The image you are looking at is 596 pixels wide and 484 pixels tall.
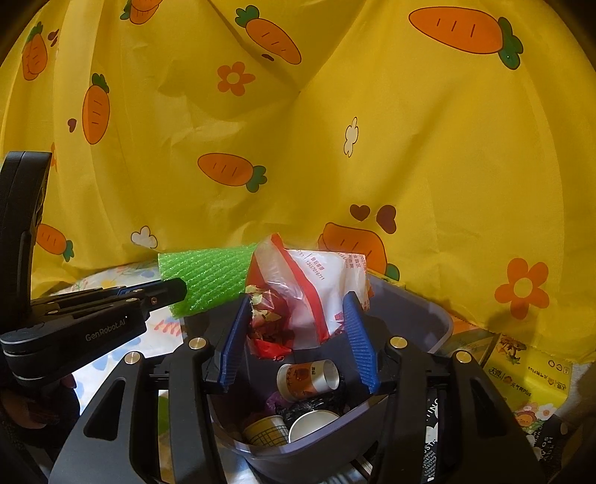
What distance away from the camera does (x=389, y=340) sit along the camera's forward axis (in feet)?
0.24

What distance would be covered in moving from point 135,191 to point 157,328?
0.29m

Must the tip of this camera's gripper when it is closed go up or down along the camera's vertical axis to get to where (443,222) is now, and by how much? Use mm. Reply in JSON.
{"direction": "up", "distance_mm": 66}

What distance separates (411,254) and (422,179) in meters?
0.12

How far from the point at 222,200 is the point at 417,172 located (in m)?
0.43

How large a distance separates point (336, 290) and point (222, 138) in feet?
1.60

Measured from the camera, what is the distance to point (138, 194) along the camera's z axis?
406mm

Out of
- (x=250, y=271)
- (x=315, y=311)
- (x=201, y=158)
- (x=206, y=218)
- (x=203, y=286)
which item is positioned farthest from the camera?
(x=206, y=218)

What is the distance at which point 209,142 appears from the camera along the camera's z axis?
18.60 inches

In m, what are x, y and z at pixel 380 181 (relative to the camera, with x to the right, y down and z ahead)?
(0.134, -0.098, 0.337)

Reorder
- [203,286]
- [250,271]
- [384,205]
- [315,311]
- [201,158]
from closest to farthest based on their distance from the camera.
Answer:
[315,311] → [250,271] → [203,286] → [384,205] → [201,158]

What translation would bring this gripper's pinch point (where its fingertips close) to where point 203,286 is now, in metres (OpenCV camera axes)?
(-0.075, -0.002, 0.041)

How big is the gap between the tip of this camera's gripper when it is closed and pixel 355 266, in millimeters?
41

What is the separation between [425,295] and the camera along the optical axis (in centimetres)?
33.1

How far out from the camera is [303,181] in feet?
1.72

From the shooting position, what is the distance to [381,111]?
0.29 meters

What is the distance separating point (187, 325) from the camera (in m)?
0.19

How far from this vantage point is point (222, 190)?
20.86 inches

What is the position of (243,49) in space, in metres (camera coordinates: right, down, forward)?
(-0.113, -0.413, 0.350)

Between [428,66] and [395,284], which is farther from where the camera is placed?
[395,284]

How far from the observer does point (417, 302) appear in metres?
0.23

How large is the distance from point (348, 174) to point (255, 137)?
25.4 cm

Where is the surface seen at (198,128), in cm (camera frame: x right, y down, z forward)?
(-22.8, -26.9, 45.5)

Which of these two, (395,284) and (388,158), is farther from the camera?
(395,284)

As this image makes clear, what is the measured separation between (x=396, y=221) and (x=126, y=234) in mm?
536

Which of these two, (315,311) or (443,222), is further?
(443,222)

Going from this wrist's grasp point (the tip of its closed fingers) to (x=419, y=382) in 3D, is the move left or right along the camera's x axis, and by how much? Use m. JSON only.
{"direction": "right", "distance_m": 0.036}
